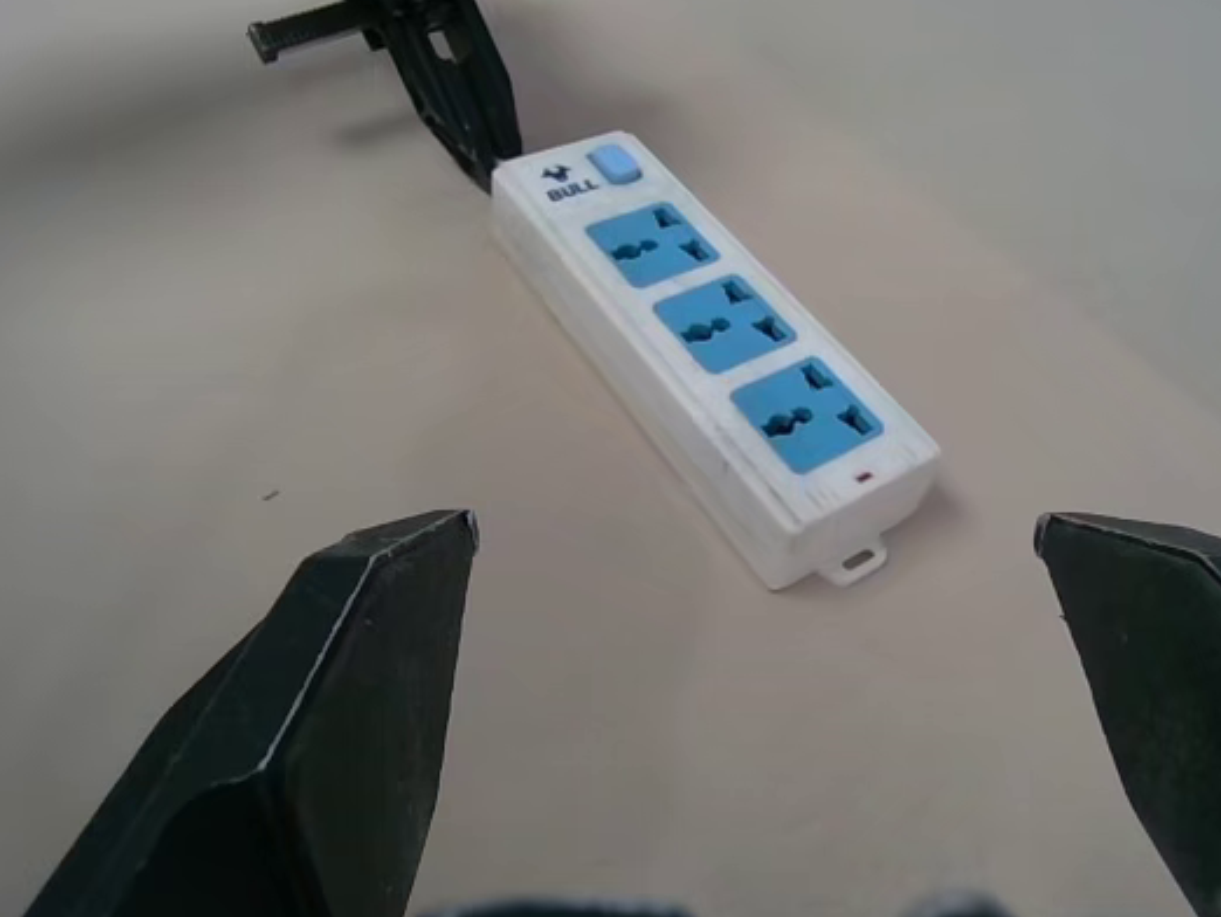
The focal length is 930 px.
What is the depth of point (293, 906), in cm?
6.1
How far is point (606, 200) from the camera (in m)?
0.317
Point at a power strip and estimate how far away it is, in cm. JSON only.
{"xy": [794, 445], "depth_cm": 25.5}
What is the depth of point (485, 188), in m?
0.364
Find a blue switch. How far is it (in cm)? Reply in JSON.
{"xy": [616, 164], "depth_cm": 32.4}
